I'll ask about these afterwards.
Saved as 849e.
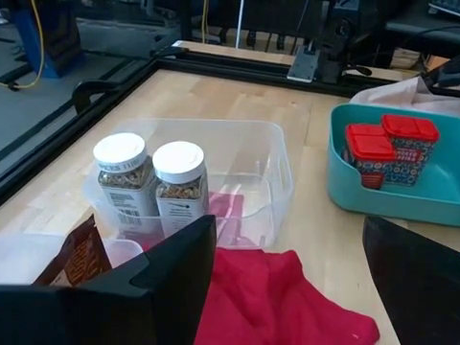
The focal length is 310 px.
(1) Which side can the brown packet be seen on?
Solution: left
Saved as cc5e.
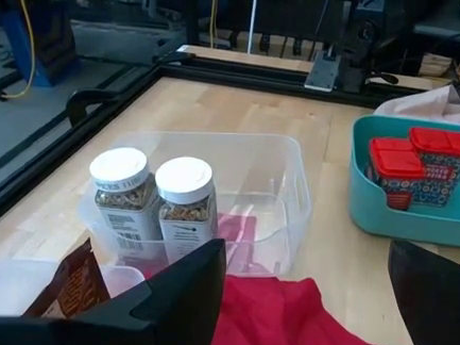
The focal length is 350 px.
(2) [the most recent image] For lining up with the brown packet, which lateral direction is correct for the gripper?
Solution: left
